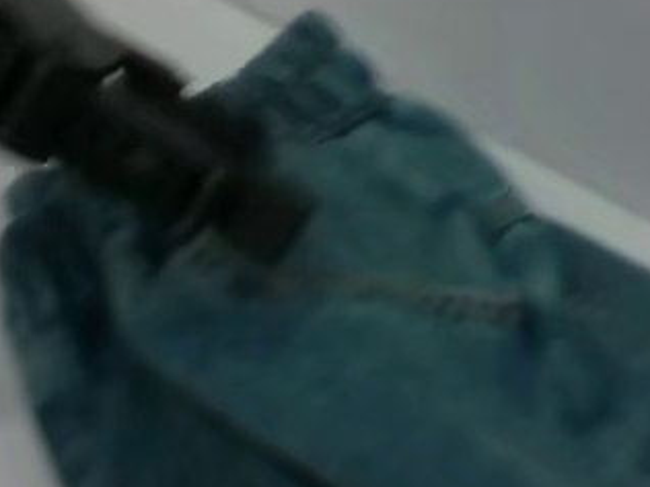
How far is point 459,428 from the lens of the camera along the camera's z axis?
32.0cm

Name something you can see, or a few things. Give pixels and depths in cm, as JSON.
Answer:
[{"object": "shorts", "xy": [539, 459], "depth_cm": 31.3}]

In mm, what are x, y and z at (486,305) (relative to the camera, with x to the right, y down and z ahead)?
(47, 18, 363)

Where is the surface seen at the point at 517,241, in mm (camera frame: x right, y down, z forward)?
(61, -1, 394)

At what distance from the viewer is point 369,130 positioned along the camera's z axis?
449 millimetres

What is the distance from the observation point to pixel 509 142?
452 mm

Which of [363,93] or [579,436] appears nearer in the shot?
[579,436]

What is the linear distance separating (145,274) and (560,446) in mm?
127

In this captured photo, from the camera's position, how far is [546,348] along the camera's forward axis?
35.0cm

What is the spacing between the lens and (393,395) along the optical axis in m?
0.330

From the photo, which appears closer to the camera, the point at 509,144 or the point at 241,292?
the point at 241,292

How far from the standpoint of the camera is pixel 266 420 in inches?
12.69

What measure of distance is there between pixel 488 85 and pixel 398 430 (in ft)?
0.560

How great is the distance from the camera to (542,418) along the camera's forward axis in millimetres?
327

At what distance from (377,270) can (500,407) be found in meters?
0.066

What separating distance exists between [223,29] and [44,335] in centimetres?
22.2

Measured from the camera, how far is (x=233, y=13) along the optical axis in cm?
55.0

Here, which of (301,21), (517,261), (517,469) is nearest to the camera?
(517,469)
